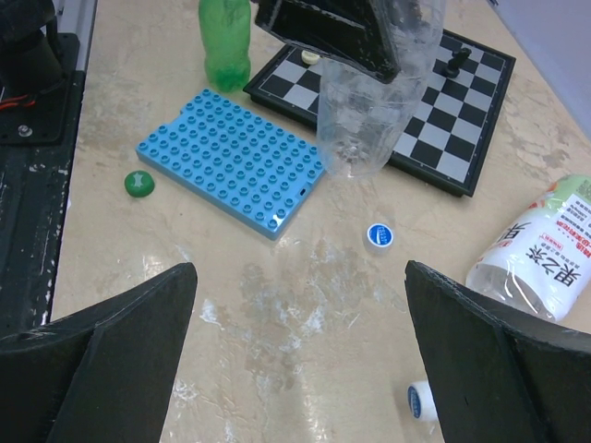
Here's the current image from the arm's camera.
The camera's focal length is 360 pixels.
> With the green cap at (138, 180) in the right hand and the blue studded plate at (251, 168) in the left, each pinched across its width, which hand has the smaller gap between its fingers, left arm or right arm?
right arm
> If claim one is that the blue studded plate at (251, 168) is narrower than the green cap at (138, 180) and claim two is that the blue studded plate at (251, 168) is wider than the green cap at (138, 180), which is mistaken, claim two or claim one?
claim one
